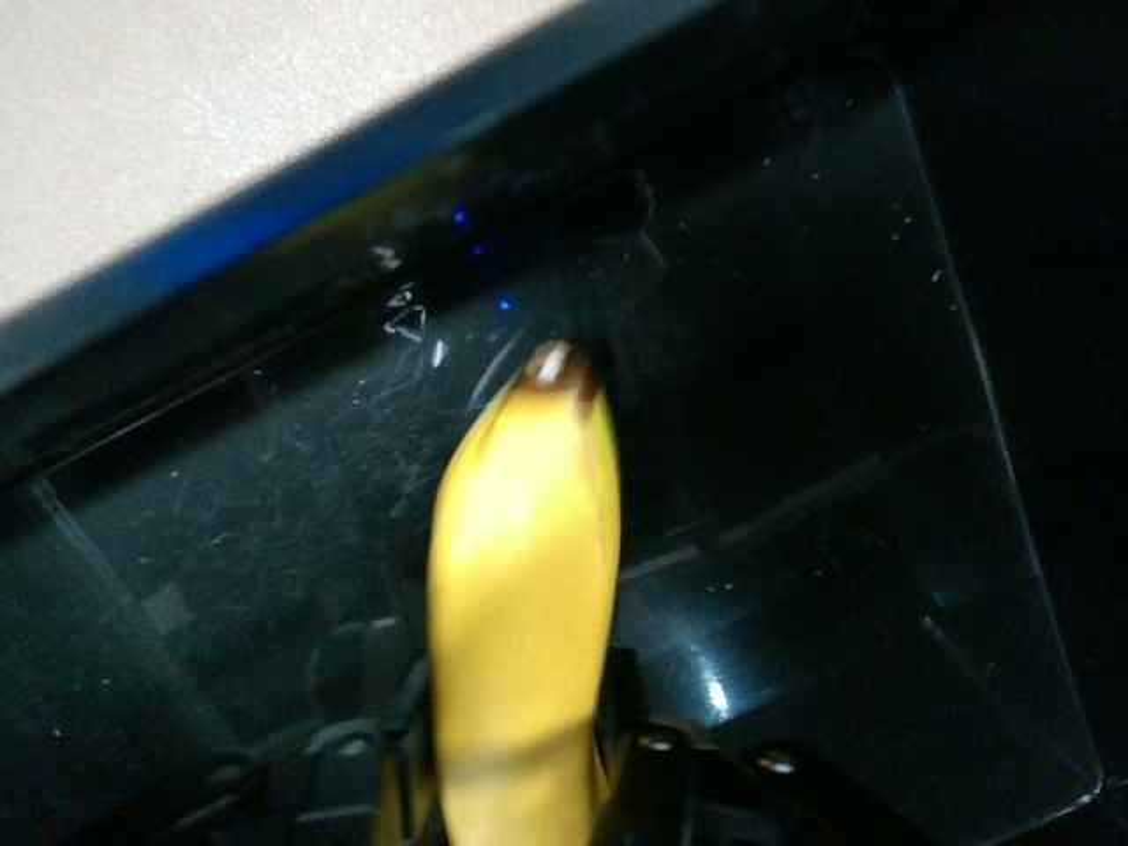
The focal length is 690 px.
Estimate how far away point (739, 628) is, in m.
0.181
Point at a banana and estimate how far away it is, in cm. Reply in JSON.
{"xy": [522, 568], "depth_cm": 12.3}
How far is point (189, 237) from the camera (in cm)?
7.6
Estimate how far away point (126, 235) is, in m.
0.138
